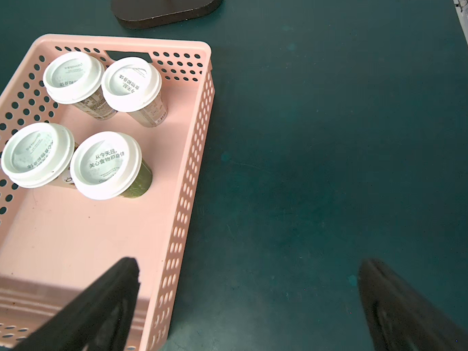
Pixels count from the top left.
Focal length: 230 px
Someone named the side of the white-lidded yogurt cup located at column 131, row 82 that the yogurt lid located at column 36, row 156 is on and got it right. Which side did they name, right or left? Left.
If the gripper must move away from the white-lidded yogurt cup, should it shift right or left in this view? Right.
Suppose you stand behind the camera facing the same way. Which shoulder, left or right, is the yogurt lid farther from? Right.
